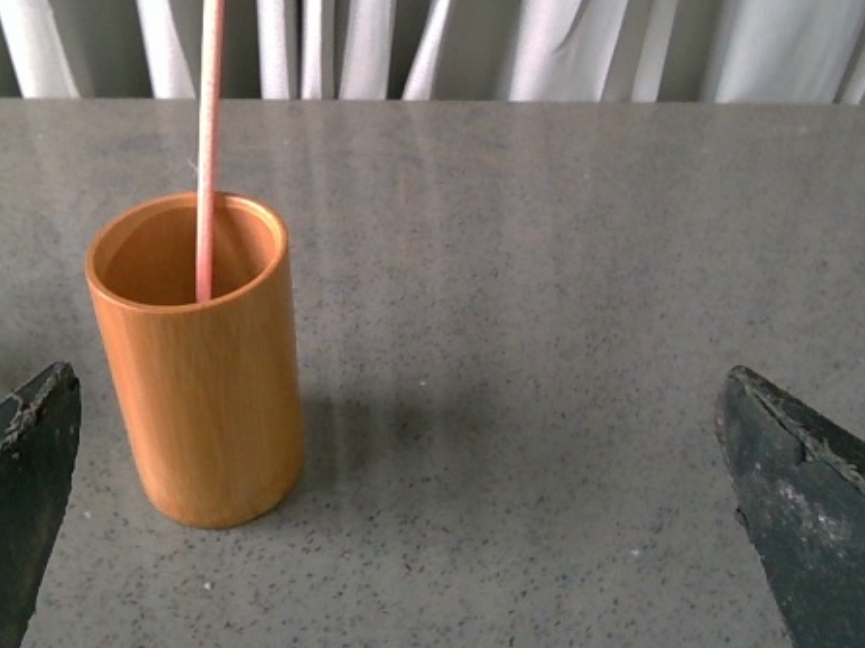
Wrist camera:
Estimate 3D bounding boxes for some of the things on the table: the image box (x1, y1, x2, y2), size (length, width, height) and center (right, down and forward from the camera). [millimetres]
- orange cup: [85, 193, 304, 528]; [81, 78, 129]; [-100, 20, 337] mm

